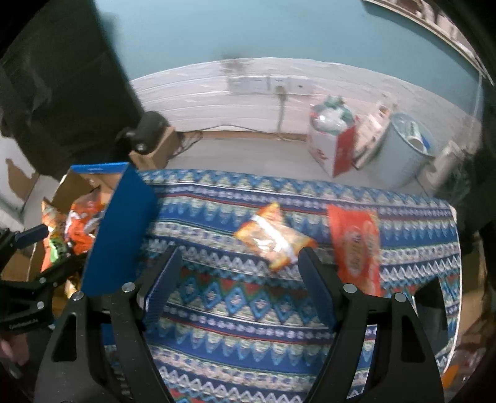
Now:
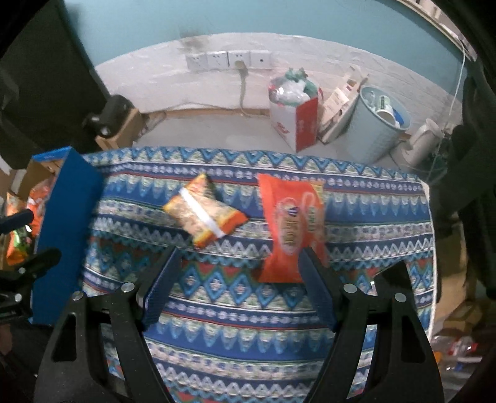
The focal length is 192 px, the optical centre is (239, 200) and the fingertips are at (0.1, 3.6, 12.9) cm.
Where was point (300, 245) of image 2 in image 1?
[361, 268]
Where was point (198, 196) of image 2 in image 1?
[277, 224]
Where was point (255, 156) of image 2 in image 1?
[320, 187]
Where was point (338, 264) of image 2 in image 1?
[387, 283]
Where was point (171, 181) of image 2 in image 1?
[240, 208]
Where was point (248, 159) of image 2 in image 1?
[314, 190]
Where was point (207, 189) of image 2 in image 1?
[283, 218]
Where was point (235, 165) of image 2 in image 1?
[303, 195]
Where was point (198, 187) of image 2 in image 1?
[275, 216]
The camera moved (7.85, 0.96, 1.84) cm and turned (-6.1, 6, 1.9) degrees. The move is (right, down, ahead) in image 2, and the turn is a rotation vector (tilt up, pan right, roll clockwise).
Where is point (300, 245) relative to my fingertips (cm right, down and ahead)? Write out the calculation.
Match in image 1: (361, 268)
Lens distortion: too large to triangulate
Depth ≈ 23.2 cm
Right of the camera ≈ 7.7 cm
Down from the camera ≈ 5.8 cm
Offset = (right, down, depth) - fingertips = (7.7, 5.8, 23.2) - (0.1, 3.6, 12.9) = (7.6, 2.2, 10.3) cm
Between the fingers? no
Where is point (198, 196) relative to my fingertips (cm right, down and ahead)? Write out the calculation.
Match in image 1: (277, 224)
Lens distortion: small
With the camera's turn undone = (277, 224) rotated by (6.1, -6, -1.9) degrees = (257, 202)
Shift in x = 257 - 198 = 59 px
Pixels from centre = 257 - 239 = 18 px
Depth = (focal length · move right - pixels from centre · move ahead) / shift = (192 · 7.85 - 18 · 1.84) / 59 = (1507.2 - 33.12) / 59 = 1474.08 / 59 = 25.0 cm
Right of the camera ≈ -5.5 cm
Down from the camera ≈ -0.6 cm
Offset = (right, down, depth) - fingertips = (-5.5, -0.6, 25.0) - (0.1, 3.6, 12.9) = (-5.6, -4.2, 12.1) cm
Between the fingers? no
